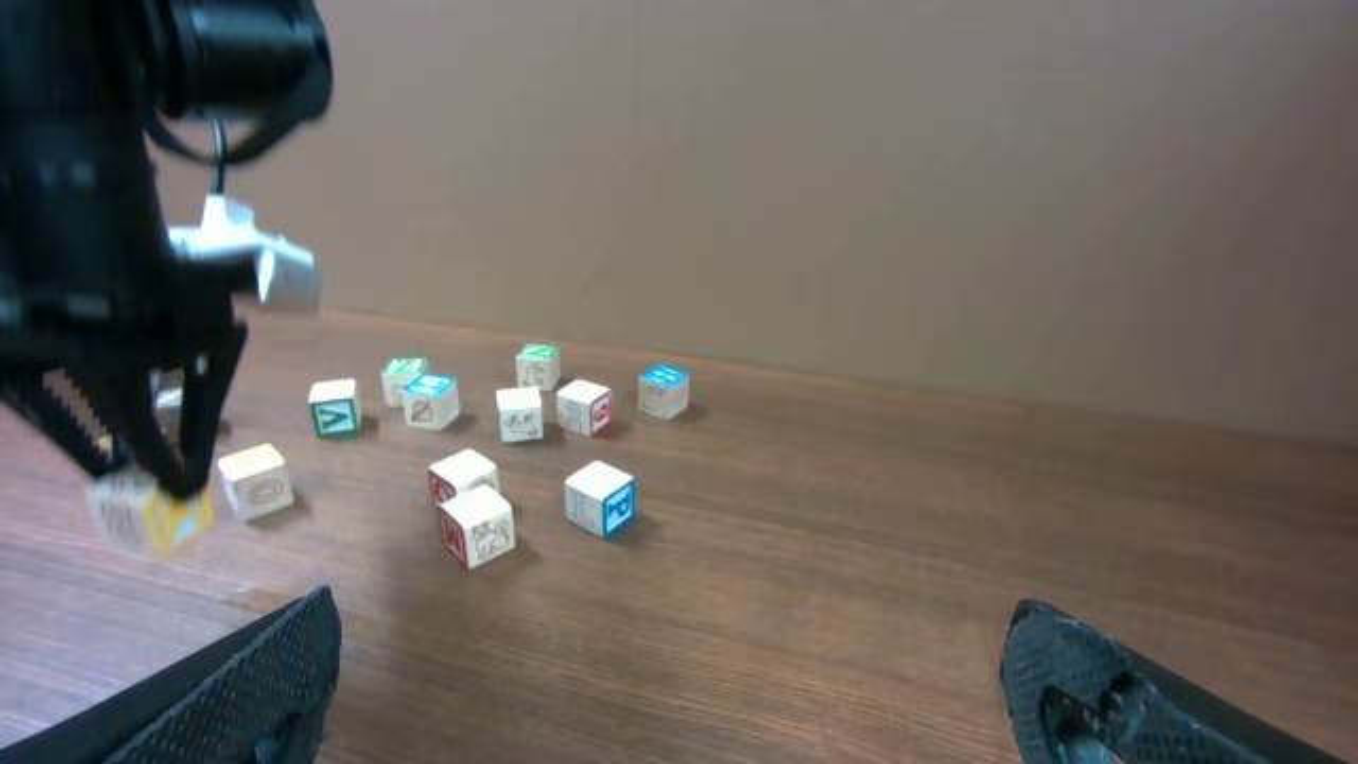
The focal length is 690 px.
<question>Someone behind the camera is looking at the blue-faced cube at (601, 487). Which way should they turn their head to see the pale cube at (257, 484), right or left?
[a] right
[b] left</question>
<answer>[b]</answer>
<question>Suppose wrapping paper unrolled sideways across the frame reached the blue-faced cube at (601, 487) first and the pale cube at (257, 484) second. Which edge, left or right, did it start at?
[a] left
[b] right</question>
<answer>[b]</answer>
